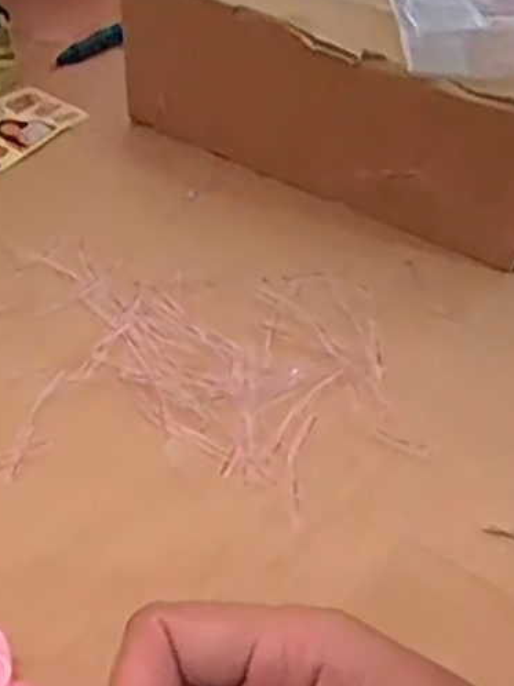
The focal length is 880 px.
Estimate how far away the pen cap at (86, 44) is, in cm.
58.6
